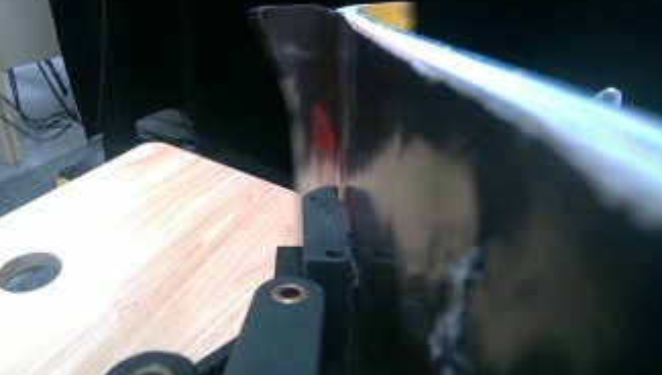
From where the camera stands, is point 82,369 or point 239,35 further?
point 239,35

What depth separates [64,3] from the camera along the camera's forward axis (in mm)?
1177

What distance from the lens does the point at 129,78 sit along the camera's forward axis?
1382 mm

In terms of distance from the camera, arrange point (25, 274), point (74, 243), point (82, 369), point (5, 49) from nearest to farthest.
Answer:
point (82, 369)
point (25, 274)
point (74, 243)
point (5, 49)

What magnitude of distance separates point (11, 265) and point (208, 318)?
18.3 centimetres

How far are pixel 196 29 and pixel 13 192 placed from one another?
2.647ft

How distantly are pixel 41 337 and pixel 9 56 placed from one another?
4.725 ft

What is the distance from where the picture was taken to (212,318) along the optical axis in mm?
357

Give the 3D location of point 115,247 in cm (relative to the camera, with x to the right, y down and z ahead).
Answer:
(-20.5, 5.7, 40.4)

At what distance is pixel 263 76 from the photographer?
4.465ft

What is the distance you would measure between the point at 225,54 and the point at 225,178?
98.6 cm

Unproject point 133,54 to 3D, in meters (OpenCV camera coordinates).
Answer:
(-0.638, -0.430, 1.390)

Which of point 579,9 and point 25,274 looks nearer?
point 25,274

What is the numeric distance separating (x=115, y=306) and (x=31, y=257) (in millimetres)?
103

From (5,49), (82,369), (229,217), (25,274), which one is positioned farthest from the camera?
(5,49)

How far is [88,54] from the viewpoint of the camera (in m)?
1.296

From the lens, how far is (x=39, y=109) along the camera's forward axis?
1701 millimetres

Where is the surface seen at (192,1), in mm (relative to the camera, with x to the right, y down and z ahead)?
(-443, -594, 1390)

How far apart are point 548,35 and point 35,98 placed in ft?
5.915

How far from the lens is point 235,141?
60.95 inches

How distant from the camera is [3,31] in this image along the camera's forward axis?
131.8 centimetres

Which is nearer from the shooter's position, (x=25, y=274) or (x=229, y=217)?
(x=25, y=274)

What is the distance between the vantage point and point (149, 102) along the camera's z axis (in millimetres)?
1563
